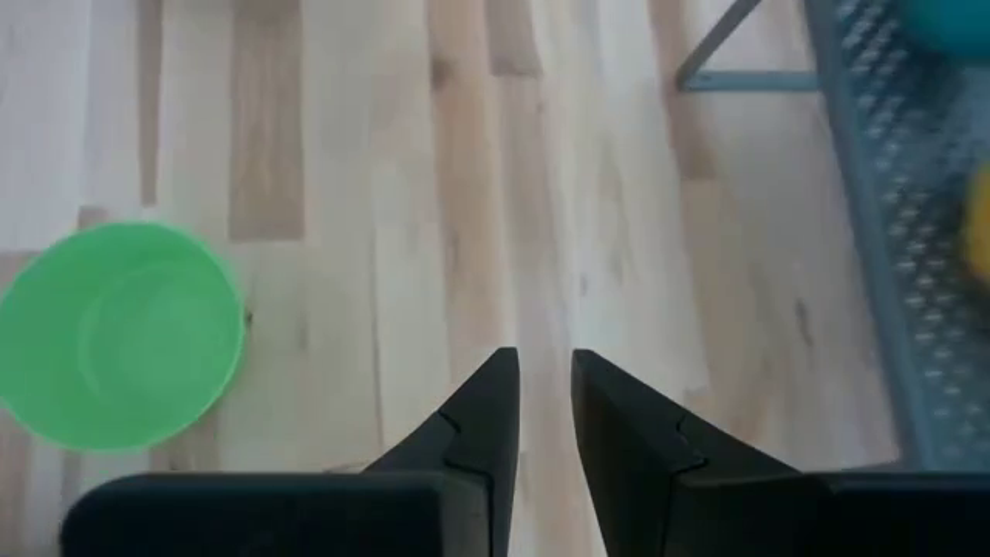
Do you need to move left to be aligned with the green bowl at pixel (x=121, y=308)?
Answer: yes
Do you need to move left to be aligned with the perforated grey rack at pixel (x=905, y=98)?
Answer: no
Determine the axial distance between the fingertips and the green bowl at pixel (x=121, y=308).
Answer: roughly 17.3 cm
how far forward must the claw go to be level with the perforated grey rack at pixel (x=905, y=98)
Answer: roughly 16.2 cm
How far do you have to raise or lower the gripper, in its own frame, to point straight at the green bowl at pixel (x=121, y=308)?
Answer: down 6.1 cm
